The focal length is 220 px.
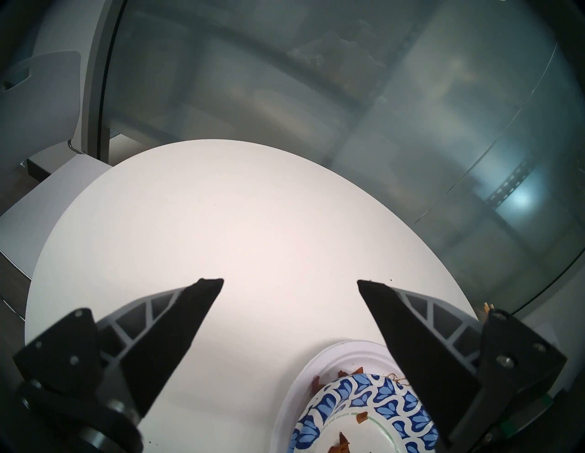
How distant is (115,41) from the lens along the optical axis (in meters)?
0.567

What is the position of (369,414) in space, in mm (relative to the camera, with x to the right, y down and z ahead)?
(83, 200, 203)

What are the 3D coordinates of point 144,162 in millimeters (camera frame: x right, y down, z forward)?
(-250, -107, 353)

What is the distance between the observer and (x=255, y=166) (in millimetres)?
517

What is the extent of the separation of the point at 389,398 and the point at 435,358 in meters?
0.202

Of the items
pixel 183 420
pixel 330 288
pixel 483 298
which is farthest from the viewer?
pixel 483 298

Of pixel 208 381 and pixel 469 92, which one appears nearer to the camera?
pixel 208 381

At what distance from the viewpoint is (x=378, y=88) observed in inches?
25.59

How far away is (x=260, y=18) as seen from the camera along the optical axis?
55.3cm

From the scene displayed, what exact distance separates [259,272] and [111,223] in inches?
7.91

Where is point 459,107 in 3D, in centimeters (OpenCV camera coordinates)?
(55.3, -38.6, 63.0)

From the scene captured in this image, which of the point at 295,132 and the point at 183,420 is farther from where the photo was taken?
the point at 295,132

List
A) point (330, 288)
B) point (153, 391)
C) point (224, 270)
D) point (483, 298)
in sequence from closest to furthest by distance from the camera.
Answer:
point (153, 391) < point (224, 270) < point (330, 288) < point (483, 298)

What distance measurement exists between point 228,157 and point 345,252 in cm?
32.5

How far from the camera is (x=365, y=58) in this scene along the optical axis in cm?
60.0

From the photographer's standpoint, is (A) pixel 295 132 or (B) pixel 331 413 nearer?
(B) pixel 331 413

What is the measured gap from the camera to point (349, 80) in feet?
2.124

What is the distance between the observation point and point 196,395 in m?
0.175

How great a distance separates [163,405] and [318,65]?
2.689 feet

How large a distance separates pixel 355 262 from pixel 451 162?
0.637 m

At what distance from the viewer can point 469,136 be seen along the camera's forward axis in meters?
0.674

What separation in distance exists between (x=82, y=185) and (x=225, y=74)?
0.555 metres

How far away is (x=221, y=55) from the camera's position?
62.6cm
